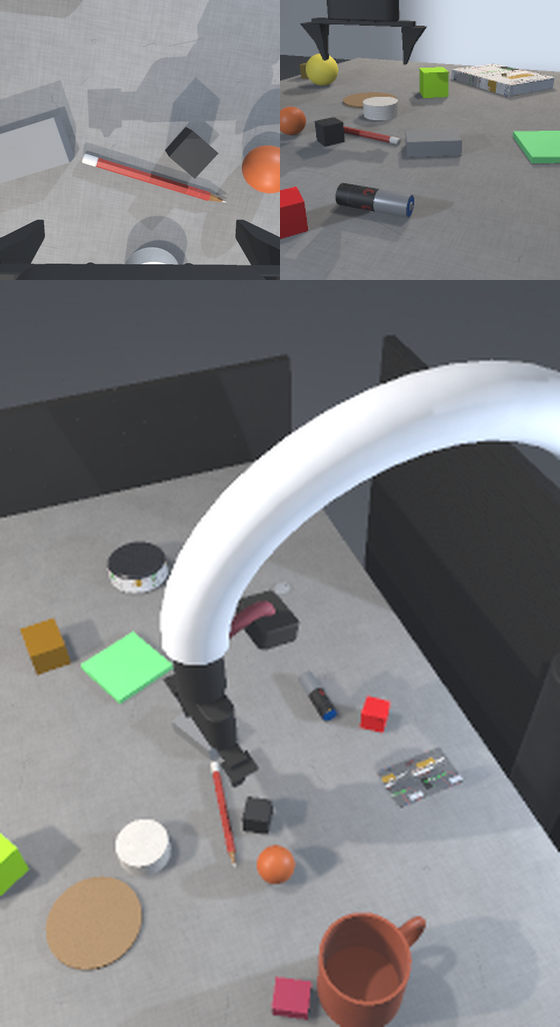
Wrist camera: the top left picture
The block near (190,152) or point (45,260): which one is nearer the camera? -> the block near (190,152)
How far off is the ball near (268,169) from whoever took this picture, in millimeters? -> 212mm
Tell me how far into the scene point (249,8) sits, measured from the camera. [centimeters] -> 22.8cm
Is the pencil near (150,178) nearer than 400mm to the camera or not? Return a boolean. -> true
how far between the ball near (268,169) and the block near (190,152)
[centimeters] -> 6.0cm
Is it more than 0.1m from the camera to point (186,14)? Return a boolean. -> true
